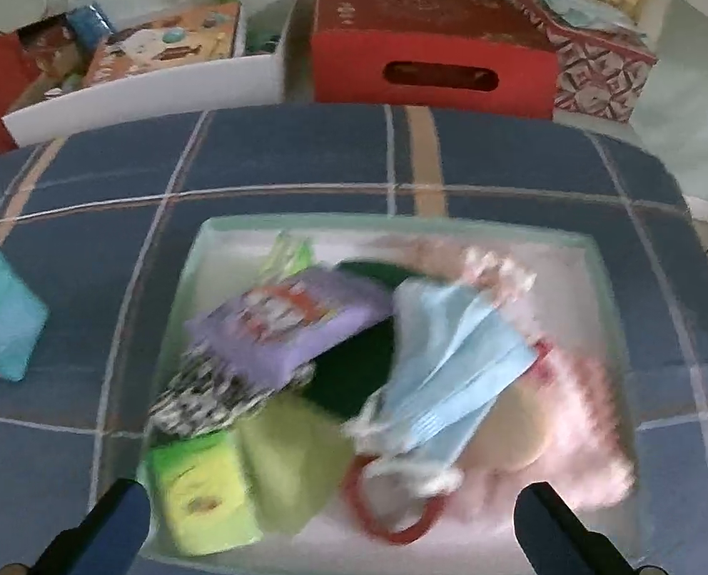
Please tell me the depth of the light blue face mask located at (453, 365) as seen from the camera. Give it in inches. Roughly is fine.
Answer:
7 in
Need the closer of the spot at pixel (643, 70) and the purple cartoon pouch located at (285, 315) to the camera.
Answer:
the purple cartoon pouch located at (285, 315)
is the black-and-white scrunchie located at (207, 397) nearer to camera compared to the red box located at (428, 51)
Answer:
yes
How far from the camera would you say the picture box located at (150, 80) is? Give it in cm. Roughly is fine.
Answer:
45 cm
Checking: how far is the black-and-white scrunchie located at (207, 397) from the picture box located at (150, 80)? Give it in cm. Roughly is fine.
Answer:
43 cm
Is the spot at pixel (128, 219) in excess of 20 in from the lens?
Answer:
no
